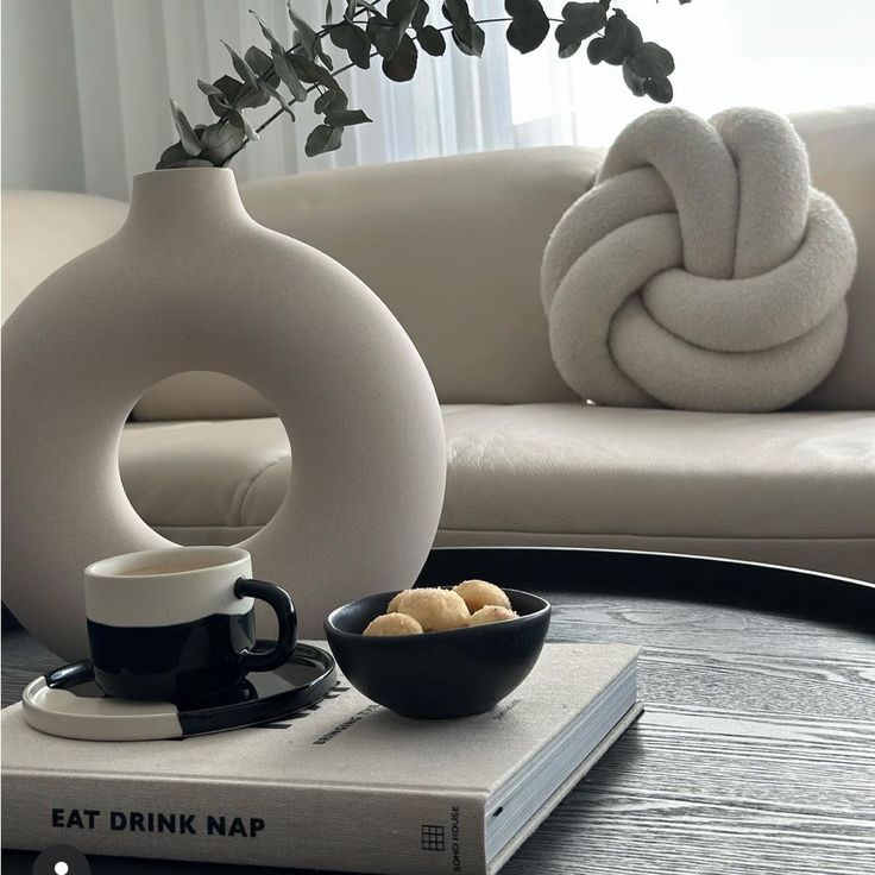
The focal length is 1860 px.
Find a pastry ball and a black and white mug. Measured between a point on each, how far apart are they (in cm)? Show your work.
Pastry ball: at (433, 608), depth: about 89.7 cm
Black and white mug: at (181, 623), depth: about 90.8 cm
Offset in the image plane: about 12.4 cm
Depth offset = 90.8 - 89.7 = 1.1 cm
Straight-line distance = sqrt(offset in the image plane^2 + depth offset^2) = sqrt(12.4^2 + 1.1^2) = 12.4 cm
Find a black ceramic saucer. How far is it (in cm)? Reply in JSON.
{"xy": [171, 721], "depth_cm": 88.4}
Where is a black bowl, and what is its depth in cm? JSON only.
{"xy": [439, 659], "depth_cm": 86.5}
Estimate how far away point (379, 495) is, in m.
1.09
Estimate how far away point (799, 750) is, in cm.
91.6
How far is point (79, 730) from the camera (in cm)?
88.8
